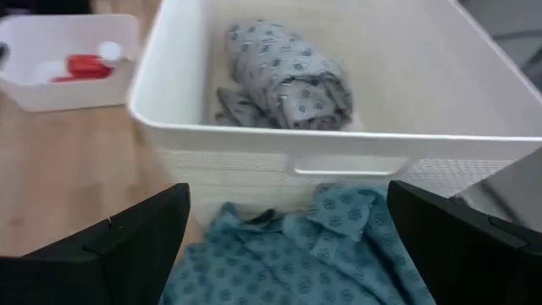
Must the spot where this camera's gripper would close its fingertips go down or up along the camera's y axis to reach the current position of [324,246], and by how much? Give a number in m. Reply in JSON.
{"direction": "down", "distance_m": 0.051}

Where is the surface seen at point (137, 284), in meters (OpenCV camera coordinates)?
(-0.035, 0.034, 0.072)

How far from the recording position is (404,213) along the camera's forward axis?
0.318ft

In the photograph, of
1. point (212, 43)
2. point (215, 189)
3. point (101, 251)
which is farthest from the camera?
point (212, 43)

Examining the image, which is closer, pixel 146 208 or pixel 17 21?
pixel 146 208

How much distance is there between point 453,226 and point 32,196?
0.47 meters

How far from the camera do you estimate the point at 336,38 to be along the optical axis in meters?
0.48

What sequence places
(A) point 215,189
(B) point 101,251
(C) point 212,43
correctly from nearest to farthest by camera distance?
(B) point 101,251 → (A) point 215,189 → (C) point 212,43

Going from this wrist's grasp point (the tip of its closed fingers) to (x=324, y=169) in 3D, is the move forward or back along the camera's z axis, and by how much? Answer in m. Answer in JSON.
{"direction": "forward", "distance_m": 0.092}

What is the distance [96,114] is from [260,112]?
0.877ft

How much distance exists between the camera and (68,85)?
0.40 metres

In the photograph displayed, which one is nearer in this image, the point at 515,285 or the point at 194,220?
the point at 515,285

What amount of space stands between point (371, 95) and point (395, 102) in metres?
0.07

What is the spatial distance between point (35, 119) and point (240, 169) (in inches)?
16.55

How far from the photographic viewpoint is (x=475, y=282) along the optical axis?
6.9 centimetres

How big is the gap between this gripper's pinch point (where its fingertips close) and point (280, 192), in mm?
122

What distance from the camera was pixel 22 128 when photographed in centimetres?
41.6

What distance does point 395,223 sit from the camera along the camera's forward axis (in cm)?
10.3

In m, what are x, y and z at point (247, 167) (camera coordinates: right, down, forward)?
(-0.016, 0.010, 0.195)

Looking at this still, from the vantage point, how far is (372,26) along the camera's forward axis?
0.42 metres

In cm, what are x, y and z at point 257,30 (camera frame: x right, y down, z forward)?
(-1.7, -16.6, 37.4)

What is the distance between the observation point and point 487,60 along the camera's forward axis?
0.25m

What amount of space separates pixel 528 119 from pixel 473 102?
51mm

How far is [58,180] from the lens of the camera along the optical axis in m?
0.38

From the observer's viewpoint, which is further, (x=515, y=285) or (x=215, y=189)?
(x=215, y=189)

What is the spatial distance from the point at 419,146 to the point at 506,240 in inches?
4.86

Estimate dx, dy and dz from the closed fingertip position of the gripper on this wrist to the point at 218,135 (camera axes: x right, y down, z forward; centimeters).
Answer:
(-4.1, -2.9, 5.2)
